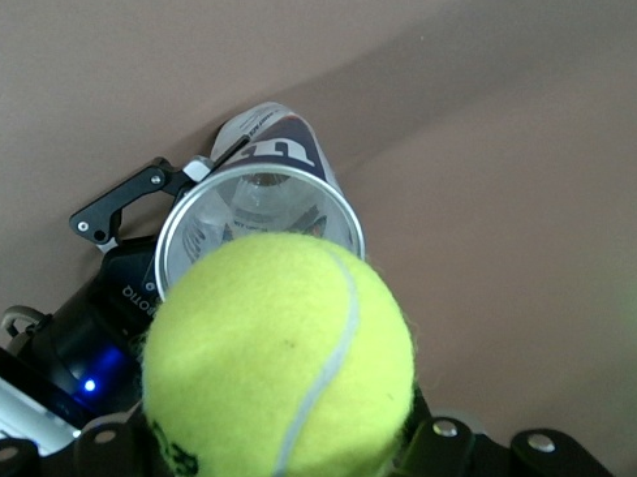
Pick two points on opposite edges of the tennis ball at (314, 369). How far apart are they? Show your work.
Actual size ≈ 6.1 cm
Opposite edges: (143, 369), (412, 369)
Apparent size = 412 − 143 = 269 px
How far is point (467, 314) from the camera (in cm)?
47.5
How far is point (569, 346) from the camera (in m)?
0.514
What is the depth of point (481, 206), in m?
0.436
